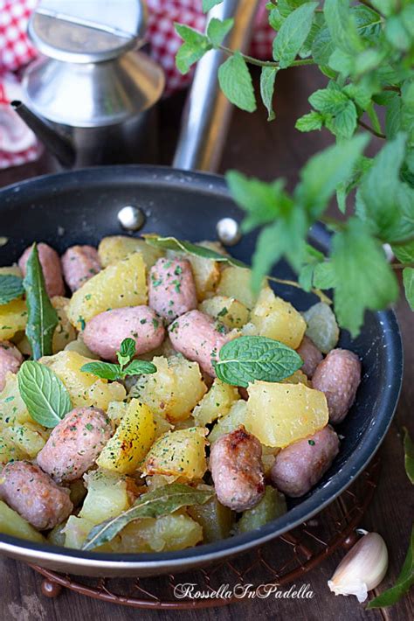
Let me know the depth of the browned sausage at pixel (238, 470). Measure in cm. Use a full sentence. Looking through the camera, the browned sausage at pixel (238, 470) is about 61.1 cm away.
What's the minimum gripper opening that fits around the browned sausage at pixel (238, 470) in cm? Use a full sentence. The span of the browned sausage at pixel (238, 470) from edge to edge is 2.5 cm.
The diced potato at pixel (158, 534) — how long is it in cm? Use a full sentence. At full length, the diced potato at pixel (158, 534) measures close to 5.1 cm.
